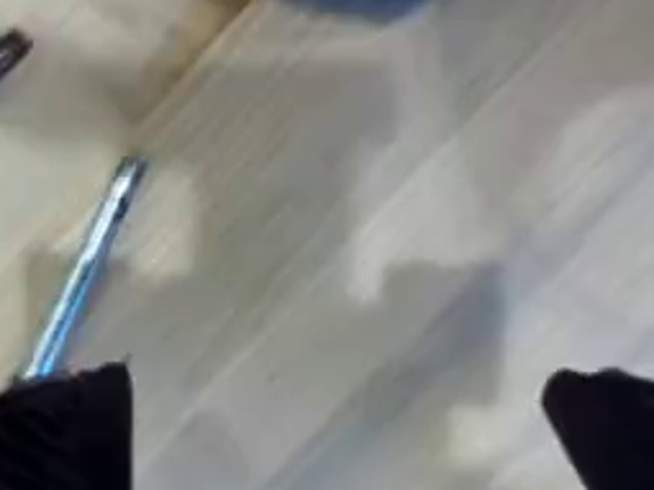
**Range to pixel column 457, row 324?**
It's about 15.3 inches away.

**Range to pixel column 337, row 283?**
It's about 14.9 inches away.

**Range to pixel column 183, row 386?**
It's about 14.6 inches away.

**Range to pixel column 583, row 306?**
It's about 15.6 inches away.

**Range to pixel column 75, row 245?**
It's about 14.2 inches away.

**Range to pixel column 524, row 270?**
It's about 15.4 inches away.

